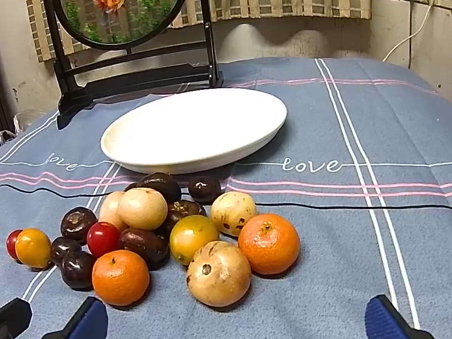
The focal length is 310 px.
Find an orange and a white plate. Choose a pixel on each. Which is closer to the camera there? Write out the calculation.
Orange: at (268, 242), depth ≈ 21.3 cm
White plate: at (210, 128), depth ≈ 43.5 cm
Compare the depths: 21.3 < 43.5
Answer: orange
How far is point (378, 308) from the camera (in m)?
0.10
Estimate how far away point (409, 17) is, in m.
0.90
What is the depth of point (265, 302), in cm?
20.4
